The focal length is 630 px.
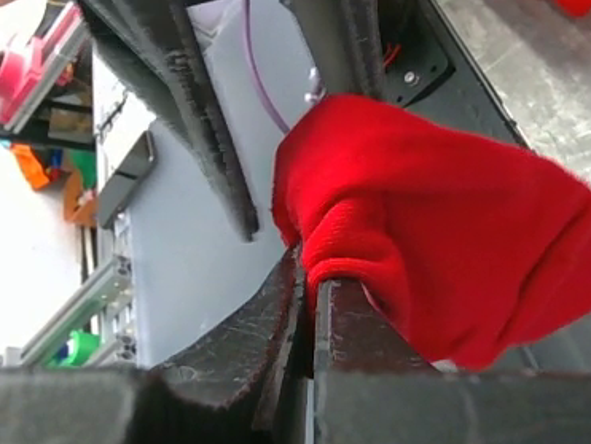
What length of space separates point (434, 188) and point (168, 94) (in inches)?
2.90

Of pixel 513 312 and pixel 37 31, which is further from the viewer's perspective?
pixel 37 31

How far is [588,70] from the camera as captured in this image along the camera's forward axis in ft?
1.400

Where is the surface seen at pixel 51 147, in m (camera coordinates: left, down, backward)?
(0.696, -0.216, -1.831)

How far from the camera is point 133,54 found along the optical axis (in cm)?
16.6

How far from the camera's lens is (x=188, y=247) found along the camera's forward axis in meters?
0.752

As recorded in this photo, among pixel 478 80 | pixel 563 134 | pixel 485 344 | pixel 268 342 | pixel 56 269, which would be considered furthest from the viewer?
pixel 56 269

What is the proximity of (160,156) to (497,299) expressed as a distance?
776 mm

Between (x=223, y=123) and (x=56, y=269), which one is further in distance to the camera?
(x=56, y=269)

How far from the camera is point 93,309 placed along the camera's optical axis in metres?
0.865

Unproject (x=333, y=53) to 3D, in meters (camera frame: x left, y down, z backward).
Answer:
(-0.009, -0.041, -0.148)

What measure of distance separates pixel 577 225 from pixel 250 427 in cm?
13.4

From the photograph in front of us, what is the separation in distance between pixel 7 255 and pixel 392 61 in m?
2.330

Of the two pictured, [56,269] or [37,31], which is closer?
[37,31]

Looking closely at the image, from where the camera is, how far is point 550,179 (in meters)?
0.152

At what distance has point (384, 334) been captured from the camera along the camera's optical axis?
90 mm

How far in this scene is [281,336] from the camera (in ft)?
0.299

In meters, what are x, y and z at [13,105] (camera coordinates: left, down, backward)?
(0.618, -0.257, -1.402)

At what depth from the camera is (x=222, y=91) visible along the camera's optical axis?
80.3cm

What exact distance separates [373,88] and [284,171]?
0.093 feet

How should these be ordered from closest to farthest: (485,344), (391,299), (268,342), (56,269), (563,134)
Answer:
(268,342), (391,299), (485,344), (563,134), (56,269)

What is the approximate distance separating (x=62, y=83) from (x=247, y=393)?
4.720ft

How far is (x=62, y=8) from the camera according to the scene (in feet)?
4.950
